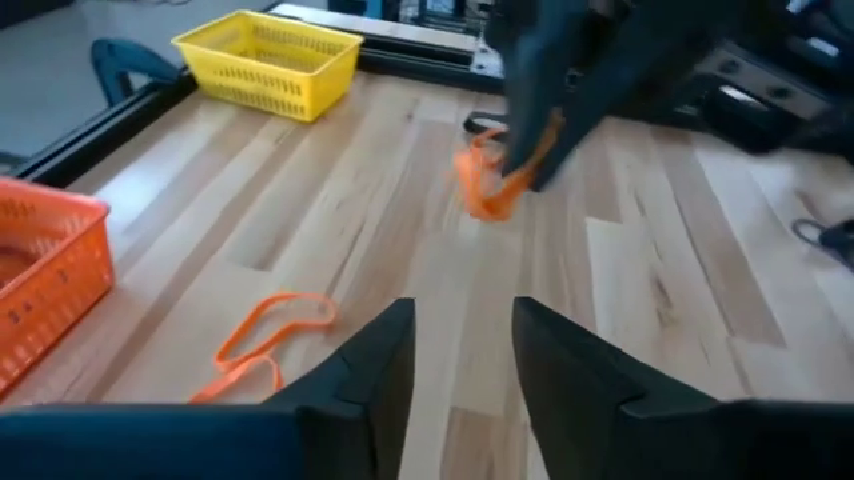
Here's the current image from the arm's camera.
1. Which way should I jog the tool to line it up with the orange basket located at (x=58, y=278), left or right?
Left.
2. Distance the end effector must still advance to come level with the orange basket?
107 mm.
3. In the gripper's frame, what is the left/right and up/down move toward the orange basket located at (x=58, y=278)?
206 mm left; 38 mm down.
